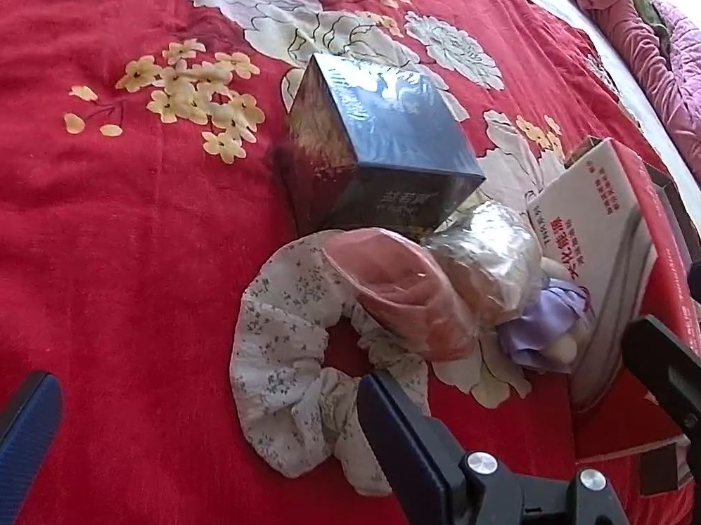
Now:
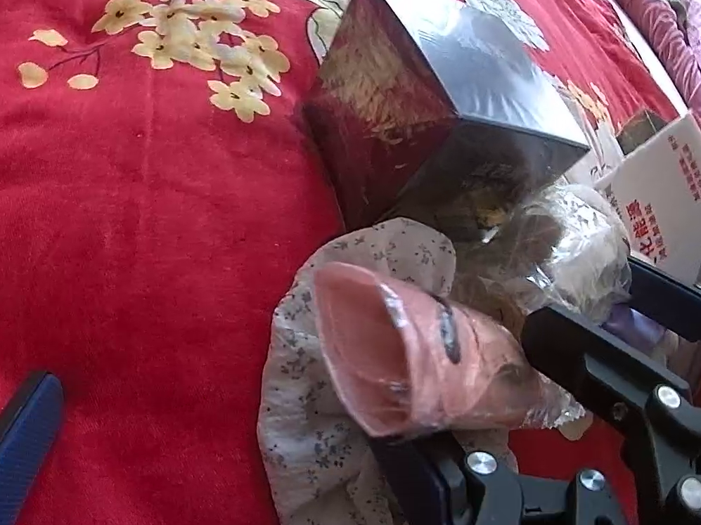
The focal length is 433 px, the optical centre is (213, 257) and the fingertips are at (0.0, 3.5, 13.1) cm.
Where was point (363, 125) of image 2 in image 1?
[309, 167]
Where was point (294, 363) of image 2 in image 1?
[254, 322]
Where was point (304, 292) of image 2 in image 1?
[264, 279]
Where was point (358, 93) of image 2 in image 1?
[307, 143]
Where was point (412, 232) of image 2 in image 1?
[337, 241]
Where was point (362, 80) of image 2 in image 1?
[309, 134]
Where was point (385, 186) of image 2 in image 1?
[320, 209]
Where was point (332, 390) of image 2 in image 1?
[285, 344]
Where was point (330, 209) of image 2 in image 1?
[287, 224]
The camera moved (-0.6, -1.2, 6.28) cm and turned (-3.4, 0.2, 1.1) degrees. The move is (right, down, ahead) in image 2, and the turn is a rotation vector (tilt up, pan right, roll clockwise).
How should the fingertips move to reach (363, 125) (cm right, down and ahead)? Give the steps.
In image 1: (309, 167)
Lens distortion: too large to triangulate
Depth ~ 13.3 cm
Right of the camera ~ 5.0 cm
Down from the camera ~ -4.4 cm
Offset = (right, down, depth) - fingertips = (5.0, -4.4, 13.3) - (0.0, 3.5, 13.1) = (5.0, -7.9, 0.2) cm
Between the fingers? no
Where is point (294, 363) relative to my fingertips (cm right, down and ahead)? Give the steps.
In image 1: (254, 322)
Lens distortion: small
Without the rotation = (254, 322) rotated by (3.4, -0.2, -1.1) degrees = (253, 295)
Parallax in y = 295 - 363 = -68 px
Pixels from centre = 295 - 257 = 38 px
Depth = (focal length * move down - pixels from centre * move ahead) / parallax = (433 * (-1.2) - 38 * 6.28) / (-68) = (-519.6 - 238.64) / (-68) = -758.24 / (-68) = 11.2 cm
Right of the camera = (x - centre x) * depth / focal length = (294 - 213) * 11.2 / 433 = 2.1 cm
Down from the camera = (y - centre y) * depth / focal length = (363 - 257) * 11.2 / 433 = 2.7 cm
Offset = (right, down, depth) - fingertips = (2.1, 2.7, 11.2) - (0.0, 3.5, 13.1) = (2.1, -0.8, -1.9) cm
Between the fingers? maybe
